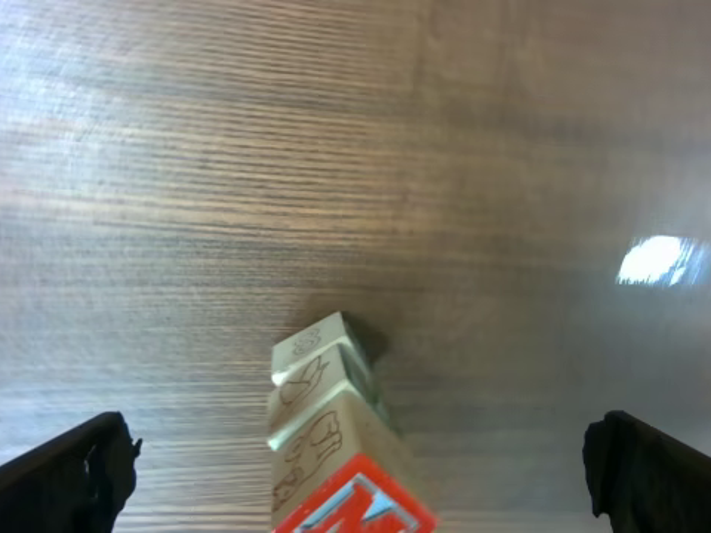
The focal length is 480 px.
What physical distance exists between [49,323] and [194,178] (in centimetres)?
7.8

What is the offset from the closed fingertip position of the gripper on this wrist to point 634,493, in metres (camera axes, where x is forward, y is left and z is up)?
(-0.014, -0.047, -0.005)

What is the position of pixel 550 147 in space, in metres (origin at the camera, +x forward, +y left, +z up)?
(0.193, -0.079, 0.048)

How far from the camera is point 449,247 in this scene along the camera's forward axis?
197 mm

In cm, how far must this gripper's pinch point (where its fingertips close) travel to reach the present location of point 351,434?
2.3

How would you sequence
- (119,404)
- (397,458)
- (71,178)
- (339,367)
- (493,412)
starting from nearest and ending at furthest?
(397,458)
(339,367)
(71,178)
(119,404)
(493,412)

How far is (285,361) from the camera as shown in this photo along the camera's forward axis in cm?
17.5

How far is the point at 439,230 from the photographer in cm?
19.4

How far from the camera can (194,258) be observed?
0.606 ft

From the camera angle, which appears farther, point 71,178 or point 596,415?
point 596,415

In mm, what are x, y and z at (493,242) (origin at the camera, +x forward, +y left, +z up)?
(198, -58, 10)

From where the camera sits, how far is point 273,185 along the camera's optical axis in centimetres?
18.3

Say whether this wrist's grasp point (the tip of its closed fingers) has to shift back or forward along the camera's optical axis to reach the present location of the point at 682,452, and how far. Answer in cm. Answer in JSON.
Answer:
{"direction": "back", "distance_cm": 2.3}

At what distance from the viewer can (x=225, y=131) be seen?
176 mm

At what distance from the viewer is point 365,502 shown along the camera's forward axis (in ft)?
0.360

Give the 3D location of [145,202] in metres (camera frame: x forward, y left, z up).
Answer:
(0.178, 0.077, 0.024)

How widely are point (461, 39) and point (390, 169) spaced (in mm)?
55

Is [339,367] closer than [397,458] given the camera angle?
No

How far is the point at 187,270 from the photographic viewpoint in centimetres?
18.5

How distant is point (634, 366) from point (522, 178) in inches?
4.22

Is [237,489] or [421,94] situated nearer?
[421,94]

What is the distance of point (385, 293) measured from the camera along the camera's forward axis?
197mm

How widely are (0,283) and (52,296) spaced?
0.018 metres

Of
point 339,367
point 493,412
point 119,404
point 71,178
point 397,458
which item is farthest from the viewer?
point 493,412

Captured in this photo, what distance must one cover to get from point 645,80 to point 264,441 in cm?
21.8

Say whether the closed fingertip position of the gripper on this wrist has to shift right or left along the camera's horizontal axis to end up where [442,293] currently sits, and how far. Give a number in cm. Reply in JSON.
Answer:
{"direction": "right", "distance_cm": 3.5}

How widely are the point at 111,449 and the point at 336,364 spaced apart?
0.073 m
